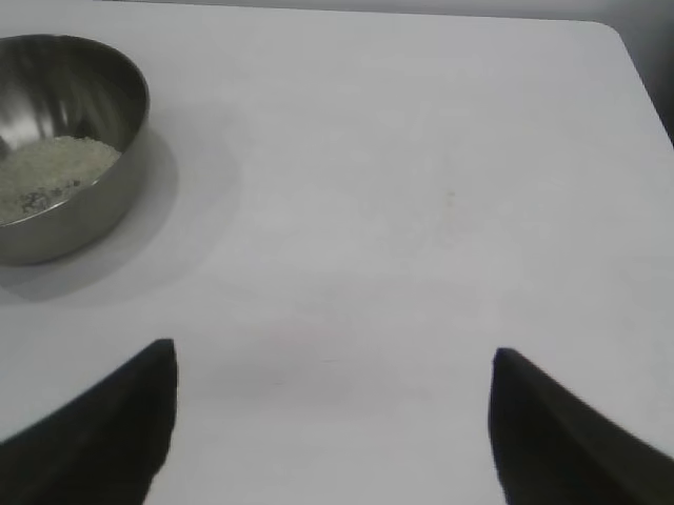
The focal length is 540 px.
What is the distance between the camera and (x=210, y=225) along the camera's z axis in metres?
0.422

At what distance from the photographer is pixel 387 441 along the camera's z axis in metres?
0.319

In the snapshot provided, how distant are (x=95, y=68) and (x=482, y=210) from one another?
13.23 inches

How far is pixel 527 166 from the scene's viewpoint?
1.512ft

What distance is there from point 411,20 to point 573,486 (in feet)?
1.958

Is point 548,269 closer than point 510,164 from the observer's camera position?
Yes

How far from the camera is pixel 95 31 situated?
0.591m

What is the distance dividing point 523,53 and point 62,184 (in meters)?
0.458

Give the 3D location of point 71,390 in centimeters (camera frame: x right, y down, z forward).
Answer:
(-16.7, 9.3, 33.9)

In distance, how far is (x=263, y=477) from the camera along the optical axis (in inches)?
12.09

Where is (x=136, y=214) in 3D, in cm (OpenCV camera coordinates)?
(-16.2, -2.1, 43.0)

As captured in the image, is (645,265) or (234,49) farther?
(234,49)

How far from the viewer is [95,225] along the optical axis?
0.383 metres

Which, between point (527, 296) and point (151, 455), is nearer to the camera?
point (151, 455)

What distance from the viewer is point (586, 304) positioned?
1.237 ft

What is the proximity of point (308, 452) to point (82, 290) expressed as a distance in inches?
7.80

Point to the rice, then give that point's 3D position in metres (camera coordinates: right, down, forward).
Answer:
(47, 174), at (-0.240, -0.055, 0.448)

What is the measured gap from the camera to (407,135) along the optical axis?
487 mm
